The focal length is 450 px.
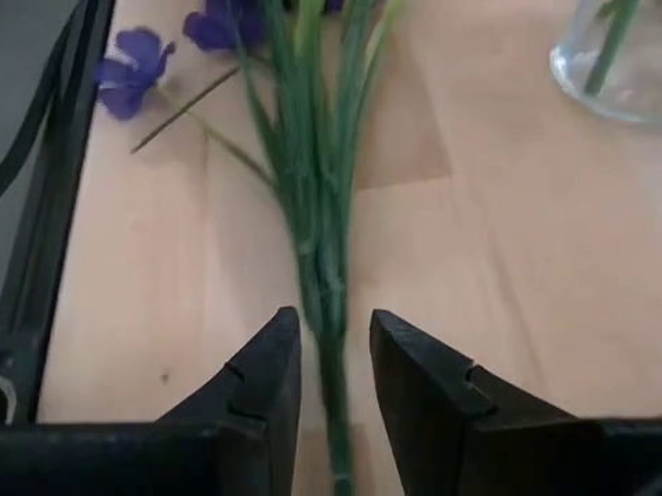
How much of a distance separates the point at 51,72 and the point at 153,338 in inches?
5.80

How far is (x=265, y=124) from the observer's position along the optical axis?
15.8cm

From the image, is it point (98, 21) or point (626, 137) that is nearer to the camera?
point (626, 137)

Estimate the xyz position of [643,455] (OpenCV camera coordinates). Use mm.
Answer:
(25, 17, 37)

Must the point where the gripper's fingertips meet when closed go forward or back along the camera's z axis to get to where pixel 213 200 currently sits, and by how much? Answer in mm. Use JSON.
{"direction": "forward", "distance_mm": 41}

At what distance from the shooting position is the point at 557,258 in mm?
127

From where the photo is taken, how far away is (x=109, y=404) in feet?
0.40

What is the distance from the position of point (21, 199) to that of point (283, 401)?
14.6 centimetres

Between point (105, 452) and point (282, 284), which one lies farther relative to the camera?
point (282, 284)

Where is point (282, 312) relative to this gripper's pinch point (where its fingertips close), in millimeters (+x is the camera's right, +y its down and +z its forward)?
(-14, -4, -7)

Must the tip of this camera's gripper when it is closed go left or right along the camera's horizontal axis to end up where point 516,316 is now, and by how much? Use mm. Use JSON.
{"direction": "right", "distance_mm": 46}

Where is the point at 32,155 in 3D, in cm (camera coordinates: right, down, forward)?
(-12.1, -3.8, 17.0)

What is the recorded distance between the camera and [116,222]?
151 millimetres

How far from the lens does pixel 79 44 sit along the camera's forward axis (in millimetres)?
202

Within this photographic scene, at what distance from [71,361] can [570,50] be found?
19.5 centimetres

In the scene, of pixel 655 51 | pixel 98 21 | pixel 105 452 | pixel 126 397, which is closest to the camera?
pixel 105 452

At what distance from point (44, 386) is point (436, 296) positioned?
11.8cm

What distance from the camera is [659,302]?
0.388 feet

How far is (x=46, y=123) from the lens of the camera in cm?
17.9

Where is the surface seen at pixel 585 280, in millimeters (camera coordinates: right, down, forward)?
(67, 9, 123)

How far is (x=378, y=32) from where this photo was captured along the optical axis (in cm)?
17.1

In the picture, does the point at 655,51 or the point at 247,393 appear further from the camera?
the point at 655,51

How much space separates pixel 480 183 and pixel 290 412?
0.310 ft

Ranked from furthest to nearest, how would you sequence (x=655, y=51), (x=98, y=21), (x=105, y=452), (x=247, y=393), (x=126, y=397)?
1. (x=98, y=21)
2. (x=655, y=51)
3. (x=126, y=397)
4. (x=247, y=393)
5. (x=105, y=452)

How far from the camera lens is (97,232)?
150 millimetres

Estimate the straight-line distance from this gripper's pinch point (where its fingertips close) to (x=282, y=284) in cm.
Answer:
3.0
